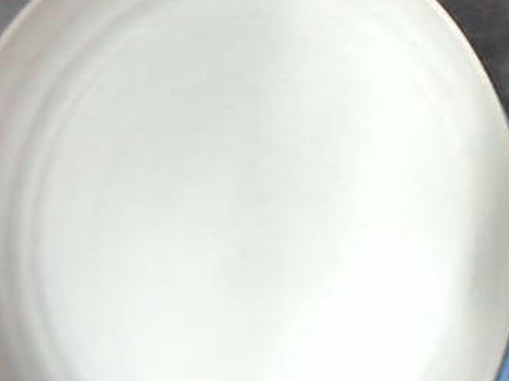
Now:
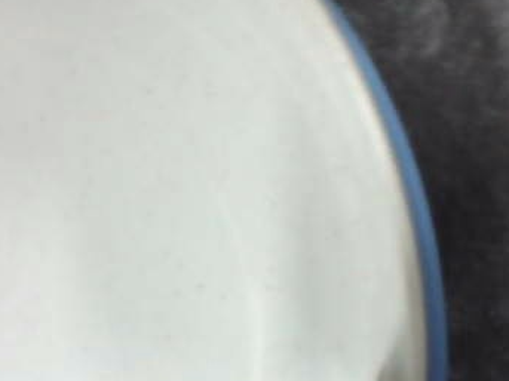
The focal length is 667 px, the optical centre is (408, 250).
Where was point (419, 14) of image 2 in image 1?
[504, 70]
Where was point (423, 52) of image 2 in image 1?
[507, 92]
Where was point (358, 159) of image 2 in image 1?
[469, 148]
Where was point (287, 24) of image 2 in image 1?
[430, 70]
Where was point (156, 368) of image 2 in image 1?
[322, 283]
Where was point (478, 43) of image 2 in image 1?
out of view
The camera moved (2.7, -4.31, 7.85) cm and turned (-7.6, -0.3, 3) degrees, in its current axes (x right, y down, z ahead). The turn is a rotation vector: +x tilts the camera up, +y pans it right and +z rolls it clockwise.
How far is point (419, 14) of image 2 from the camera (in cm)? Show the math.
Same point in image 1: (504, 70)
Lens distortion: small
With the camera's turn undone = (504, 70) rotated by (7.6, 0.3, -3) degrees = (500, -34)
Parallax in x = 500 − 419 = 81 px
Pixels from centre = 500 − 408 = 92 px
Depth = (focal length × move right − pixels from centre × move ahead) / parallax = (667 × 2.7 − 92 × 7.85) / 81 = (1800.9 − 722.2) / 81 = 1078.7 / 81 = 13.3 cm
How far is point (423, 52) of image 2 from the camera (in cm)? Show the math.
Same point in image 1: (507, 92)
Lens distortion: small
With the camera's turn undone = (507, 92) rotated by (7.6, 0.3, -3) degrees = (504, -11)
Parallax in x = 504 − 423 = 81 px
Pixels from centre = 504 − 408 = 96 px
Depth = (focal length × move right − pixels from centre × move ahead) / parallax = (667 × 2.7 − 96 × 7.85) / 81 = (1800.9 − 753.6) / 81 = 1047.3 / 81 = 12.9 cm
